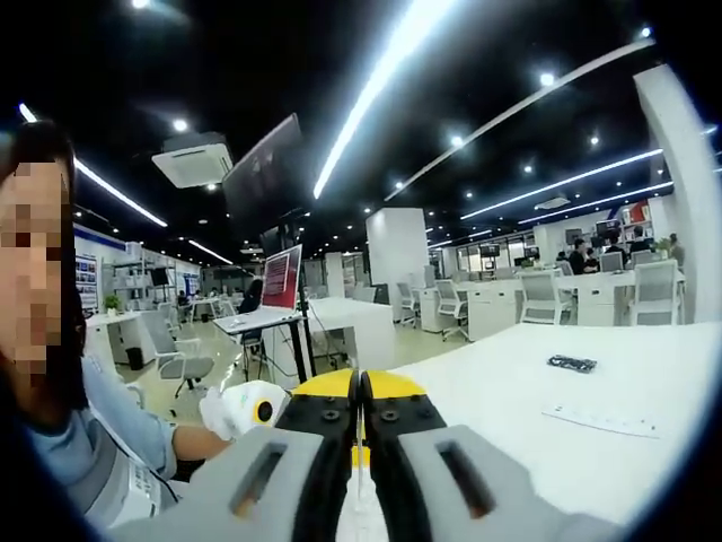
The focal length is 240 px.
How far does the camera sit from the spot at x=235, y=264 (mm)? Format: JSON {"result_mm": 5286}
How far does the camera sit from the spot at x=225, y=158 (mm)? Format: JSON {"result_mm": 2267}
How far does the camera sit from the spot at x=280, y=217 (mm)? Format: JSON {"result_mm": 818}
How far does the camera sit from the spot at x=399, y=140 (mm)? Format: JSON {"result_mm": 2884}
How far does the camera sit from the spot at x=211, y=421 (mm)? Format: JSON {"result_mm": 165}
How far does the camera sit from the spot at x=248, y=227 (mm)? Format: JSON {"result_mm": 953}
